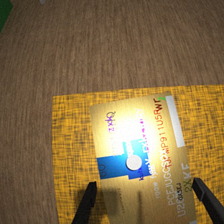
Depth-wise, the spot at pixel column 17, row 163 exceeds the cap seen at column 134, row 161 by 0.72 m.
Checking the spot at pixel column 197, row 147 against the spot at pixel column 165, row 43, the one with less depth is the spot at pixel column 197, row 147.
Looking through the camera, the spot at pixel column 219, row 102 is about 0.42 m away.
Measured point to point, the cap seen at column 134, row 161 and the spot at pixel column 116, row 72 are 0.94 m apart.
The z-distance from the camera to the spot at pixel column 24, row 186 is 1.04 m.
